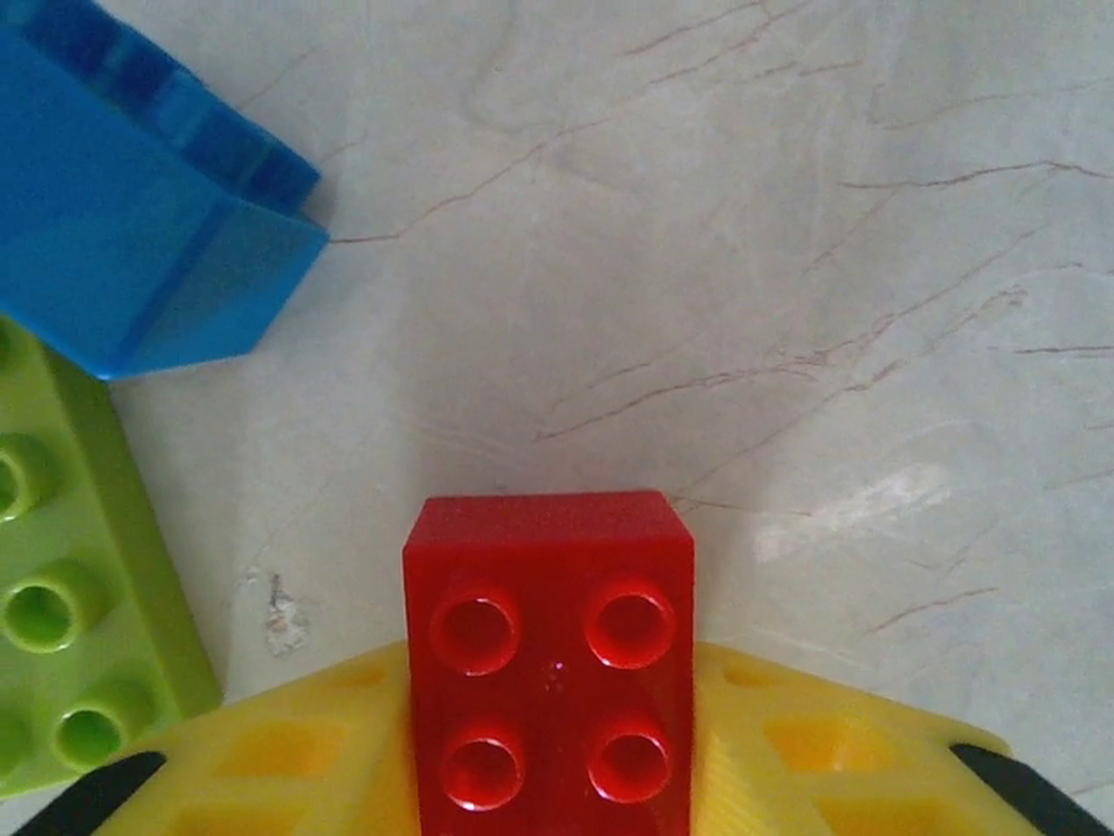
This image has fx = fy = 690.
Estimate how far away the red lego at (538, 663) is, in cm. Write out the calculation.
True size ≈ 3.1 cm
Edges: (411, 663), (691, 663)
Size in pixels = 691 − 411 = 280 px
Depth = focal length × true size / size in pixels = 690 × 3.1 / 280 = 7.6 cm
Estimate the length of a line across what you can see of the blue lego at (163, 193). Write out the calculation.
True size ≈ 2.8 cm
Edges: (163, 53), (163, 368)
Size in pixels = 368 − 53 = 315 px
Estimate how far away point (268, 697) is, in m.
0.07
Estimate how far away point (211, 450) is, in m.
0.09
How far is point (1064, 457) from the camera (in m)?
0.09
